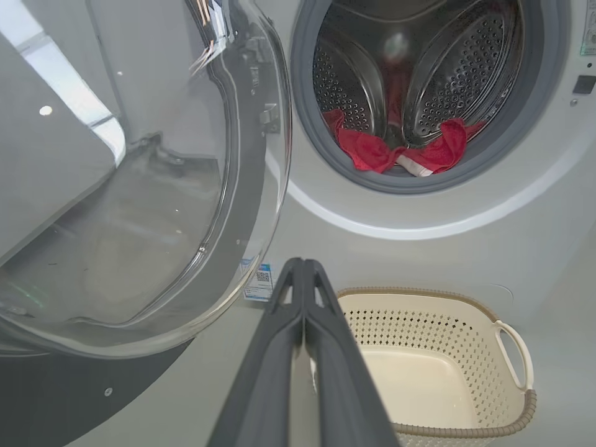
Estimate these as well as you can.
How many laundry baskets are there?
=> Just one.
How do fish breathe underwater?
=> Most fish use gills to take oxygen from the water.
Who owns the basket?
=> I can't tell from the photo who owns it.
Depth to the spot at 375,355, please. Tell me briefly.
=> Looks like 22.0 inches.
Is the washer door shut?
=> No, it's open.
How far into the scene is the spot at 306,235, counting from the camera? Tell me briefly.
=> 20.9 inches from the camera.
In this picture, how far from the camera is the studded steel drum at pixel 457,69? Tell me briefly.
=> About 26.1 inches from the camera.
